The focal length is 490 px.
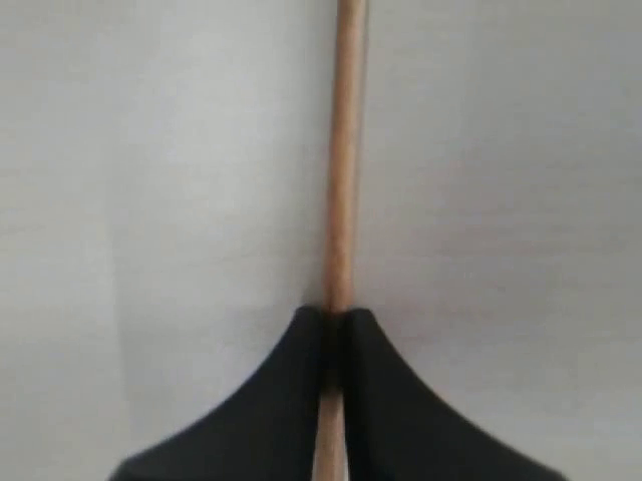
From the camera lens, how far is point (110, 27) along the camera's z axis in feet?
0.337

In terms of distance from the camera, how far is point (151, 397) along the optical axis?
4.97 inches

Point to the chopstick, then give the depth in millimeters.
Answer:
(346, 150), 107 millimeters

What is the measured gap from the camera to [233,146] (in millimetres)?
108

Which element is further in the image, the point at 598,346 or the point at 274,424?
the point at 598,346

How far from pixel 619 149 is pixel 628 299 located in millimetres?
33

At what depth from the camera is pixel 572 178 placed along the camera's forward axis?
0.105 meters

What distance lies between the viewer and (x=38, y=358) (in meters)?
0.126

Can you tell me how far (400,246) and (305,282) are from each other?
2.4 cm

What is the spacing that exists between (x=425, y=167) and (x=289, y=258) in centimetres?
3.7

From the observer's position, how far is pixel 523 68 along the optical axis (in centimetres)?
10.0

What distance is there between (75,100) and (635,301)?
5.11 inches

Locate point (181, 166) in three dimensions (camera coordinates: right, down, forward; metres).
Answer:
(-0.031, -0.012, 0.110)

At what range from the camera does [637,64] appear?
0.322 feet

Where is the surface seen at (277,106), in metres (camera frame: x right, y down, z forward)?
(-0.009, -0.024, 0.106)

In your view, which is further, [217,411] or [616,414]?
[616,414]

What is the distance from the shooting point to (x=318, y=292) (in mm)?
116

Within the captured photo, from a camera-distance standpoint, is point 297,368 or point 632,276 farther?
point 632,276
